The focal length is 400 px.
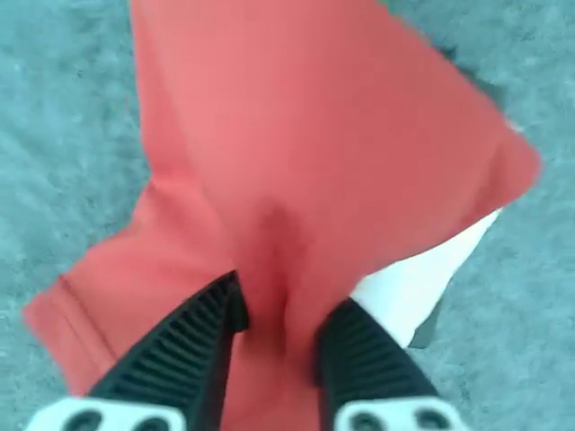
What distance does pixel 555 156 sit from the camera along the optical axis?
0.270 m

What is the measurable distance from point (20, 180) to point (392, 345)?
211 mm

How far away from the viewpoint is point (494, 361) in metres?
0.285

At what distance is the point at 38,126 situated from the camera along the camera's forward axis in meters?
0.212

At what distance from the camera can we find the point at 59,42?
0.209 m

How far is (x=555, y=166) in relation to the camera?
0.890 ft

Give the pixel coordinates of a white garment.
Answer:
[423,287]

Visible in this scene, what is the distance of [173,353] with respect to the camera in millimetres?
92

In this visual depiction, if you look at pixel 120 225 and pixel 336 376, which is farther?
pixel 120 225

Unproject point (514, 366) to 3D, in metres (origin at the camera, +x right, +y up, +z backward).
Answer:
(0.154, -0.107, -0.288)

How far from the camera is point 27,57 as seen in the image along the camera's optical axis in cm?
20.7

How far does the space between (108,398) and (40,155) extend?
0.594 feet

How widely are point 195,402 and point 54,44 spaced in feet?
0.678

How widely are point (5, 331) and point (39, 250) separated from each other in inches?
1.99

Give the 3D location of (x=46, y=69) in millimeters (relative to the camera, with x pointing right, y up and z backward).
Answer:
(-129, 76, -209)

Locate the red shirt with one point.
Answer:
[315, 136]

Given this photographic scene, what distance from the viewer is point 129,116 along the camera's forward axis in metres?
0.219

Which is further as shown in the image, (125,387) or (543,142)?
(543,142)

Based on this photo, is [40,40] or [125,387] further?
[40,40]
